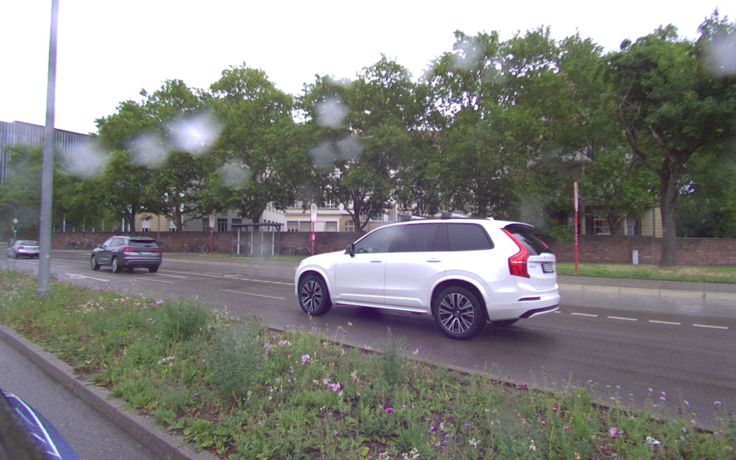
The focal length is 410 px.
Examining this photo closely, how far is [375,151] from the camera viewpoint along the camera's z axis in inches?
1237

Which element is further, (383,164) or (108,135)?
(108,135)

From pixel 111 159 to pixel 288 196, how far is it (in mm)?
16346

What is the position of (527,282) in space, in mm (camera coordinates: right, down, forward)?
(2004, 638, 5146)

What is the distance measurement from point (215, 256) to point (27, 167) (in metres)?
45.8

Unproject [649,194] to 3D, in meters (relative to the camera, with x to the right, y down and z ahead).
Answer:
(19.93, -2.42, 28.94)

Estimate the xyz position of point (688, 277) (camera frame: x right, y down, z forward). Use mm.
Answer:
(10959, 1587, 14050)

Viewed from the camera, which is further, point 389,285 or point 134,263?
point 134,263

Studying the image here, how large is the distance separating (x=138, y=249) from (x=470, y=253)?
1611cm

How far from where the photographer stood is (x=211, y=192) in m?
32.7

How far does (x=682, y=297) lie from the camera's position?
1151cm

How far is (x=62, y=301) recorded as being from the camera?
302 inches

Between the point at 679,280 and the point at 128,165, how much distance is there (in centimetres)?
3947

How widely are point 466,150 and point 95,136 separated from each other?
3478cm

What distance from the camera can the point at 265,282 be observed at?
15.6 meters

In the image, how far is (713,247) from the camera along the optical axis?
3387cm

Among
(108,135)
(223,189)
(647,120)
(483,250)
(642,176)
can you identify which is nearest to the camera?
(483,250)

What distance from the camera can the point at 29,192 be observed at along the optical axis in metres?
56.8

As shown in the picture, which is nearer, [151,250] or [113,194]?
[151,250]

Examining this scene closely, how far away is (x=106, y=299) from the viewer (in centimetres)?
808

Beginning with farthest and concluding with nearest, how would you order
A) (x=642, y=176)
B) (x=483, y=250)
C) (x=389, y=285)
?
(x=642, y=176)
(x=389, y=285)
(x=483, y=250)

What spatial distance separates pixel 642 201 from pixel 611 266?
29445mm

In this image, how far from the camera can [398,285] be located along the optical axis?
640 cm
